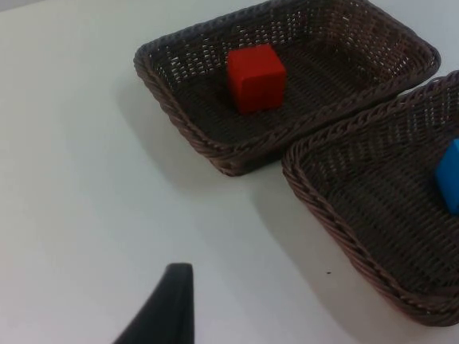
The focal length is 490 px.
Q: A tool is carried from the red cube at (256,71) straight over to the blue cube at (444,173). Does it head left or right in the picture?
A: Right.
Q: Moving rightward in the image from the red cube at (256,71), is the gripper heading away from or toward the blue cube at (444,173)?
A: Toward.
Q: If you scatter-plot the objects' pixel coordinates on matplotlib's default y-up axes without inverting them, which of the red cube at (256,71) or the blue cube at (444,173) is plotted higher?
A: The blue cube.
